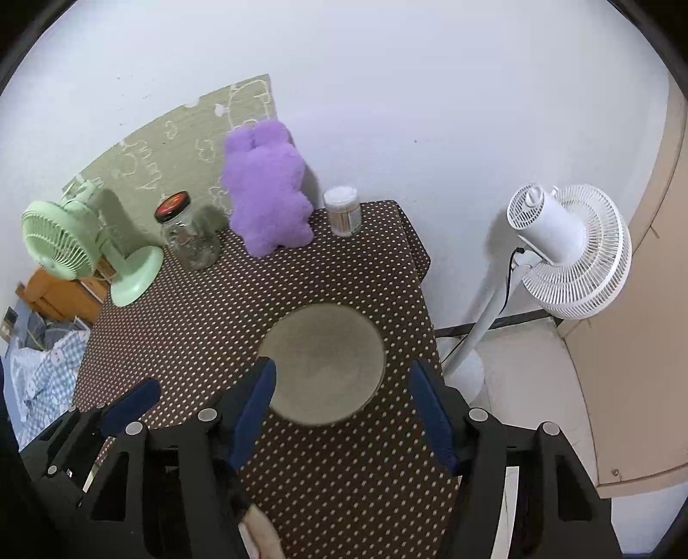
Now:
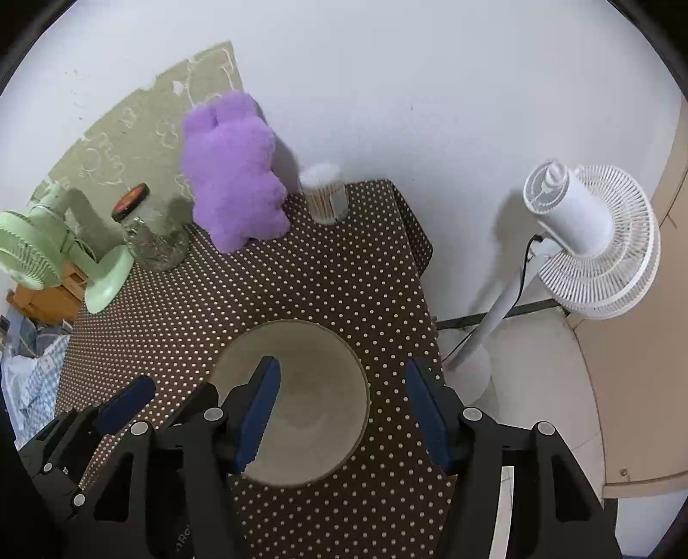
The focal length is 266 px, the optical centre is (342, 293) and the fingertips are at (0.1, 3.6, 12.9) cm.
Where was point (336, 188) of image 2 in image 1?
[354, 207]
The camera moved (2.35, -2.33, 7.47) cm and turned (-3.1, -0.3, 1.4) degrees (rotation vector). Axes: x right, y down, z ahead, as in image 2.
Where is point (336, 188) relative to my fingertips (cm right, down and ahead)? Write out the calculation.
Match in image 1: (354, 207)
Lens distortion: small
Corrected for the turn = (354, 207) rotated by (3.1, 0.3, -1.4) degrees = (353, 190)
Shift in x = 353 - 336 = 17 px
Pixels from centre = 353 - 342 = 11 px
Depth = (focal length × move right - pixels from centre × move ahead) / shift = (266 × 2.35 - 11 × 7.47) / 17 = (625.1 - 82.17) / 17 = 542.93 / 17 = 31.9 cm
Right of the camera ≈ -0.7 cm
Down from the camera ≈ -13.4 cm
From the fingertips = (right, down, depth) - fingertips = (-0.7, -13.4, 31.9) - (0.1, 3.6, 12.9) = (-0.8, -17.0, 19.0) cm
Between the fingers? no
